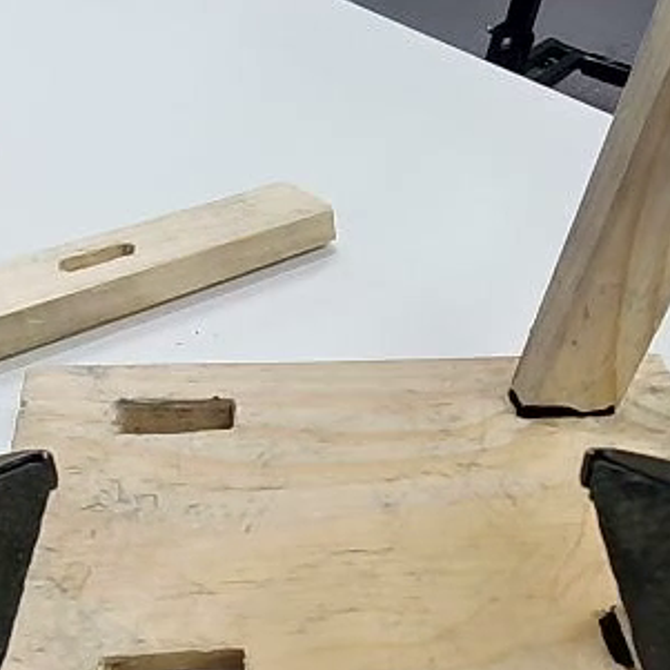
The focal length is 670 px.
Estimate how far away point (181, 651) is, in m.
0.173
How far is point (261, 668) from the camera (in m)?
0.171
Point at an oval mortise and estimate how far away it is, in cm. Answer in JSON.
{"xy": [136, 415], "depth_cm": 22.6}
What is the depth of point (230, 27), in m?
0.472
